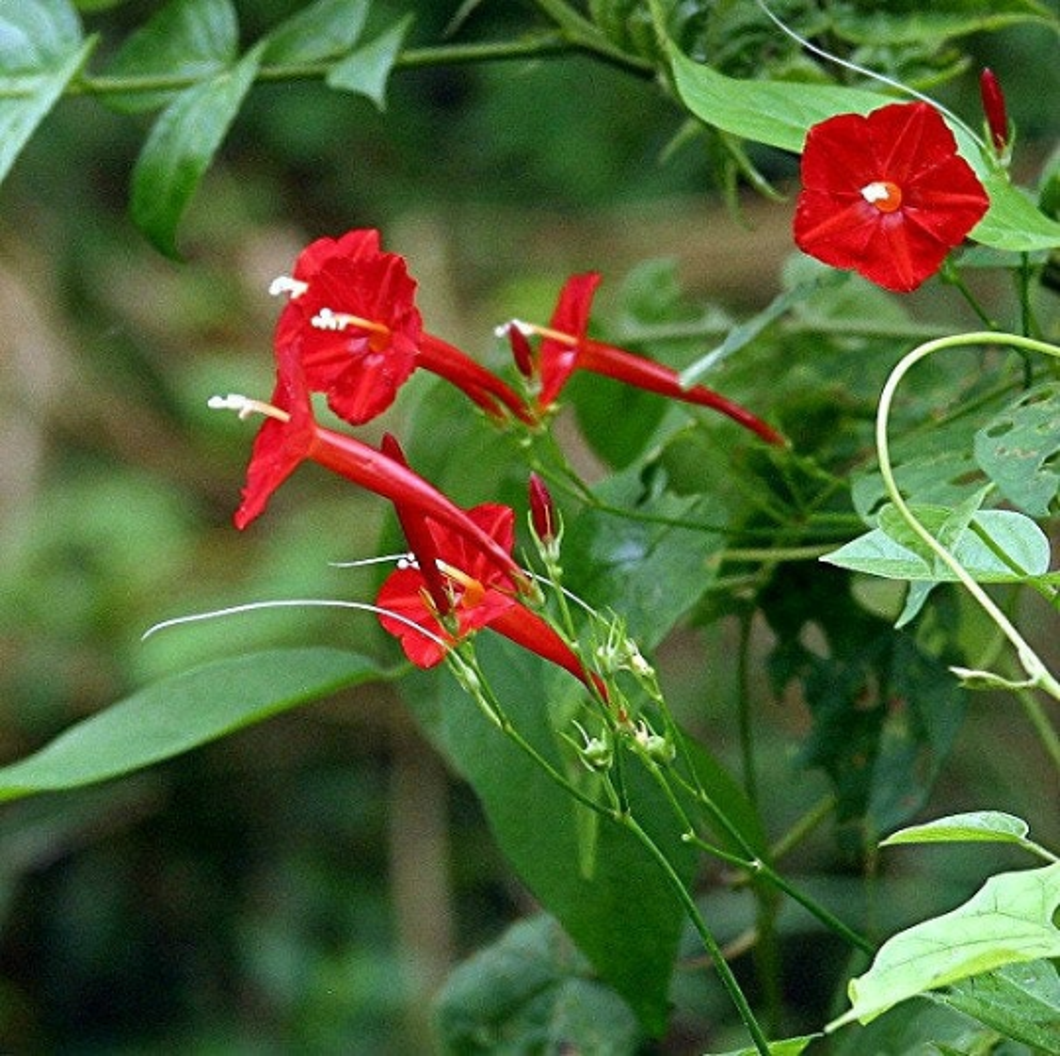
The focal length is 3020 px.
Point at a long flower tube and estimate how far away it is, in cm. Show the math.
Position in the image: (348, 462)
Endpoints: (214, 399), (529, 583)
Span in the image = sqrt((529 - 214)^2 + (583 - 399)^2) = 365 px
True span ≈ 3.7 cm
Distance = focal length * true span / span in the image = 3020 * 3.7 / 365 = 30.6 cm
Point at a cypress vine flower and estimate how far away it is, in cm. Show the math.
Position in the image: (605, 360)
Endpoints: (509, 322), (786, 440)
Span in the image = sqrt((786 - 509)^2 + (440 - 322)^2) = 301 px
True span ≈ 3.6 cm
Distance = focal length * true span / span in the image = 3020 * 3.6 / 301 = 36.1 cm
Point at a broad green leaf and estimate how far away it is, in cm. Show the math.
Position in the image: (550, 825)
Endpoints: (476, 640), (668, 1009)
Span in the image = sqrt((668 - 476)^2 + (1009 - 640)^2) = 416 px
True span ≈ 5.0 cm
Distance = focal length * true span / span in the image = 3020 * 5.0 / 416 = 36.3 cm
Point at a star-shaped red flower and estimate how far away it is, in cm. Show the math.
Position in the image: (886, 195)
Endpoints: (799, 199), (982, 189)
Span in the image = sqrt((982 - 799)^2 + (199 - 189)^2) = 183 px
True span ≈ 1.8 cm
Distance = focal length * true span / span in the image = 3020 * 1.8 / 183 = 29.7 cm
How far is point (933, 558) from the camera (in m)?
0.285
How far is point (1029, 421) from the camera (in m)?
0.311
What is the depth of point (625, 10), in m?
0.364
